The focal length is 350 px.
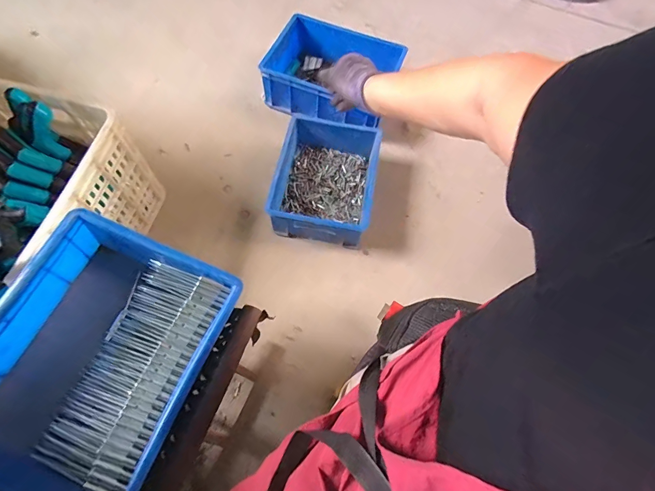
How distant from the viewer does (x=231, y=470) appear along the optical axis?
786 mm

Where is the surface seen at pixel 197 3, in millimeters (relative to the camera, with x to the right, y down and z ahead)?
(-563, -1049, 1523)

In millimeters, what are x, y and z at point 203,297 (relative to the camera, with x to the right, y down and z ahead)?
(-198, 83, 559)

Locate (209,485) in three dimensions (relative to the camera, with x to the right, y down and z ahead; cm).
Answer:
(-25.9, 52.5, 77.1)

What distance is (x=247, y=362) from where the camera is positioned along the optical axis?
2.754 feet

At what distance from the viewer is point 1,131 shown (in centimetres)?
73.7

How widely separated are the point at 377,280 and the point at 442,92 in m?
0.68

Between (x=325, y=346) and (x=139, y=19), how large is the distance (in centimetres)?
157.3

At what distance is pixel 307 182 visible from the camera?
1.05 meters

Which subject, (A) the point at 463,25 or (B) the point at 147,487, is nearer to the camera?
(B) the point at 147,487

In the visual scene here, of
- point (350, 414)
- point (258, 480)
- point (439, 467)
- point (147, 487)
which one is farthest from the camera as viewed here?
point (147, 487)

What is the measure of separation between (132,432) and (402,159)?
3.317ft

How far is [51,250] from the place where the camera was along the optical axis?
48.5cm

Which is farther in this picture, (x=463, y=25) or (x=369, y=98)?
(x=463, y=25)

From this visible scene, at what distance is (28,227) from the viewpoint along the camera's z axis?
0.69 metres

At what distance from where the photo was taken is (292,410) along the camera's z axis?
2.756 ft

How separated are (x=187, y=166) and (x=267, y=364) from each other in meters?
0.65

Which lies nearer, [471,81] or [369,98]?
[471,81]

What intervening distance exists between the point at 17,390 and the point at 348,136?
0.94 m

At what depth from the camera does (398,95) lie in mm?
420

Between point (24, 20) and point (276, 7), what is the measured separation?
96.7 centimetres

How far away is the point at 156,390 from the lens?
0.51 meters

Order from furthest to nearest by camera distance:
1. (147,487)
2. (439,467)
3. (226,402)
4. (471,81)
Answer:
1. (226,402)
2. (147,487)
3. (471,81)
4. (439,467)
